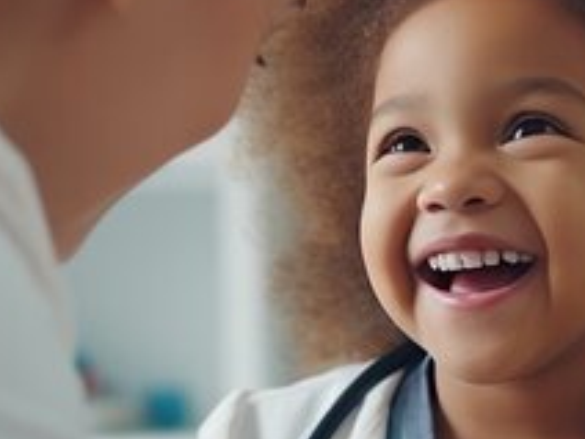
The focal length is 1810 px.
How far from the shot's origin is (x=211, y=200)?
2.57 meters

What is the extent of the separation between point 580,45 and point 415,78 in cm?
9

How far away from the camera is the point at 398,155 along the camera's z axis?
0.95 metres

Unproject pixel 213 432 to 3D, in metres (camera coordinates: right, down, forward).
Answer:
(-0.04, 0.12, 1.01)

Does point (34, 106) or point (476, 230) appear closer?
point (34, 106)

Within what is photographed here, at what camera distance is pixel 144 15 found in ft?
2.27

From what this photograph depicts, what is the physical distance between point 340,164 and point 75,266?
1.51 meters

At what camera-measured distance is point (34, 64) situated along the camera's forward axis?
683 mm

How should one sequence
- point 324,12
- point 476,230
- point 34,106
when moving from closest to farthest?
point 34,106 → point 476,230 → point 324,12

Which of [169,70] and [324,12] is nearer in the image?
[169,70]

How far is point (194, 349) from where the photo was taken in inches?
101

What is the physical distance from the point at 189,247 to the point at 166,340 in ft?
0.45

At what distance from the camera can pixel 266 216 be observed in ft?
4.25

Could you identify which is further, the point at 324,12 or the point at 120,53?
the point at 324,12

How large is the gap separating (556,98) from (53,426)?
1.39 feet

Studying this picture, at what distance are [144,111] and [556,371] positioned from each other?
333 mm

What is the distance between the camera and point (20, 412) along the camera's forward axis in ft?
1.84

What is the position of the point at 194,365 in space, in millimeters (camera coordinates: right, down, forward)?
(-138, 205, 2546)

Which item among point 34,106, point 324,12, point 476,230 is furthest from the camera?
point 324,12

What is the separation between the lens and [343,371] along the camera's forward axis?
107 centimetres

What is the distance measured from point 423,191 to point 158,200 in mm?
1655

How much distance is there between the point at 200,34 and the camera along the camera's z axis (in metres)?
0.72

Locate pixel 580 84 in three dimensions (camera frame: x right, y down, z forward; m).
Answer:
(0.15, -0.07, 0.93)
